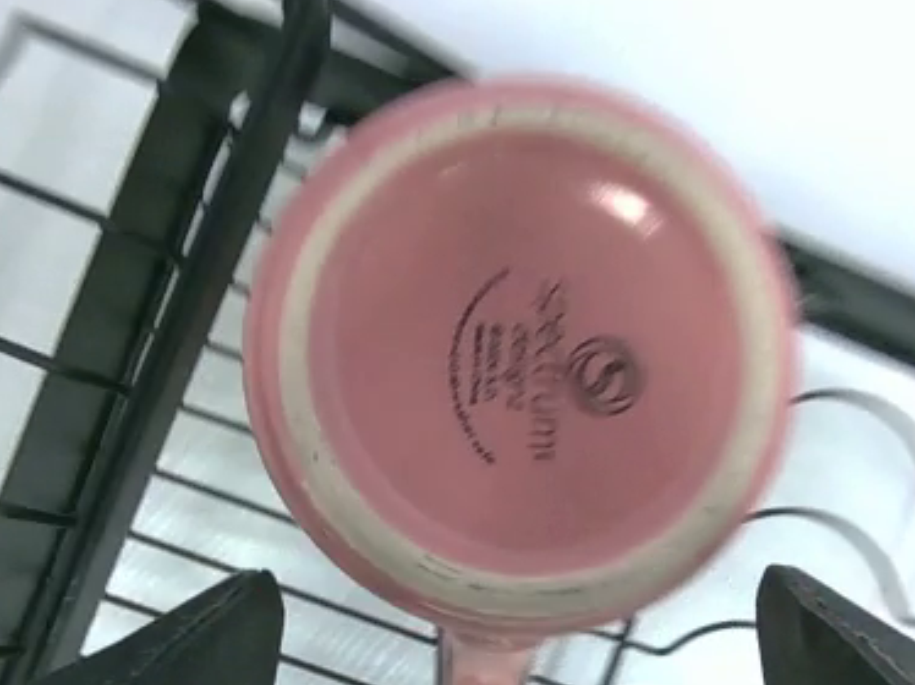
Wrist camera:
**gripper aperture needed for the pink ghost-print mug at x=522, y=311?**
about 81 millimeters

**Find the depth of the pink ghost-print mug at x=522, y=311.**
about 141 millimeters

